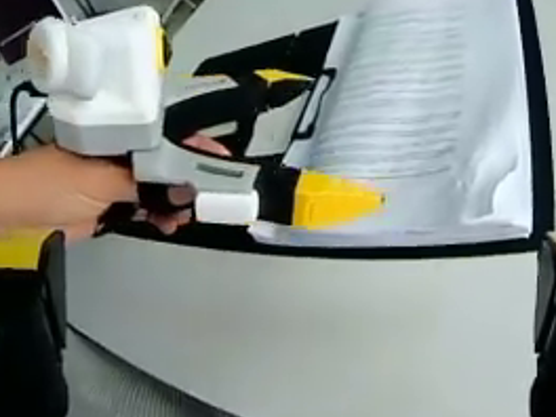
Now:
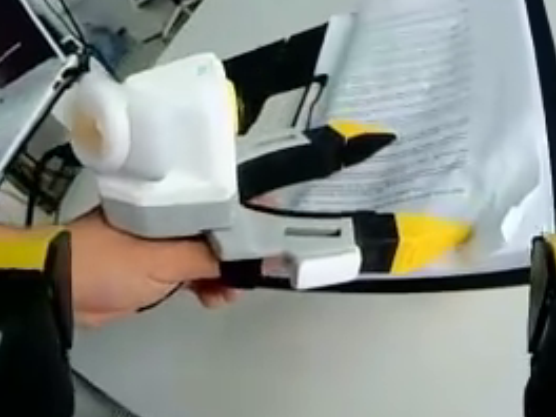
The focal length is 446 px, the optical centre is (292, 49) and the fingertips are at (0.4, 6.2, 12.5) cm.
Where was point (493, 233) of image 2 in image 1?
[478, 208]
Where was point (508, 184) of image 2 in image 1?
[488, 168]
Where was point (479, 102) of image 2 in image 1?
[469, 97]
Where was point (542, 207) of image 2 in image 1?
[519, 191]
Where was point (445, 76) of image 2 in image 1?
[440, 72]
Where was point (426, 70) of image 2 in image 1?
[423, 65]
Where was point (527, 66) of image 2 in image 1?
[515, 69]
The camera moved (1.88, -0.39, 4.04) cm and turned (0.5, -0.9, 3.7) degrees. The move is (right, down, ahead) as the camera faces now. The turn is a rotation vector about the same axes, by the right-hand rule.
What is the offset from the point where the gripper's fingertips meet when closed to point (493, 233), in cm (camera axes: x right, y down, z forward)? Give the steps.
In image 1: (478, 208)
Lens distortion: too large to triangulate
Estimated depth ≈ 20.1 cm
Right of the camera ≈ 10.5 cm
Down from the camera ≈ 9.6 cm
Offset = (right, down, depth) - fingertips = (10.5, 9.6, 20.1) - (0.4, 6.2, 12.5) = (10.1, 3.4, 7.6) cm
Between the fingers? no
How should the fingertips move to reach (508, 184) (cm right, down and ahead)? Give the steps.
In image 1: (488, 168)
Lens distortion: too large to triangulate
Estimated depth ≈ 21.8 cm
Right of the camera ≈ 12.0 cm
Down from the camera ≈ 7.5 cm
Offset = (right, down, depth) - fingertips = (12.0, 7.5, 21.8) - (0.4, 6.2, 12.5) = (11.6, 1.3, 9.3) cm
Between the fingers? no
